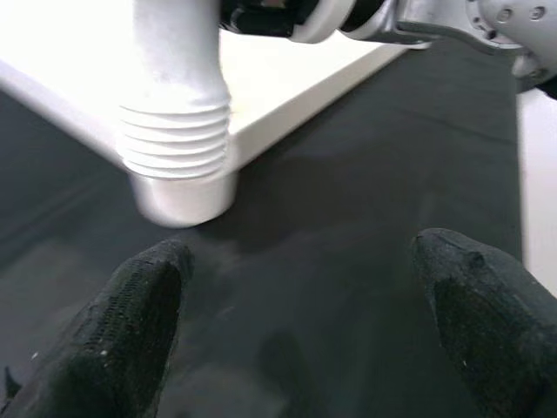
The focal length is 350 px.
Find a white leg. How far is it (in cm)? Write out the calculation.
Pixel: (175, 102)
Edge pixels: (120, 115), (229, 109)
Size in the image = sqrt((229 - 120)**2 + (115 - 109)**2) = 109 px
True size ~ 4.7 cm
Distance = focal length * true size / size in the image = 350 * 4.7 / 109 = 15.1 cm
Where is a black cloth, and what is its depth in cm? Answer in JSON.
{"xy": [302, 339], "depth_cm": 19.6}
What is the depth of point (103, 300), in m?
0.070
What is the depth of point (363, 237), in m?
0.260
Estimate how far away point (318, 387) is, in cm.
17.9
